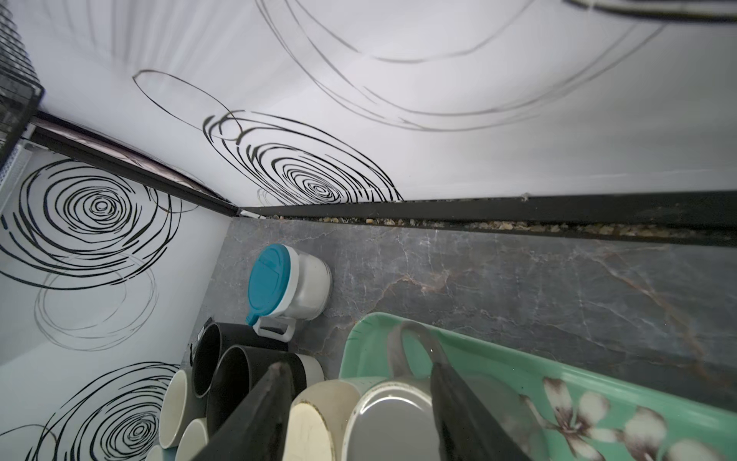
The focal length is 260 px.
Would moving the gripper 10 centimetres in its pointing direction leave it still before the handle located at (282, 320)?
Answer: yes
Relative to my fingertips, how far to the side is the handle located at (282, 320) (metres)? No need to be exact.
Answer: About 0.10 metres left, I think.
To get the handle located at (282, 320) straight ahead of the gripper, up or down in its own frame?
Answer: The gripper should go down.
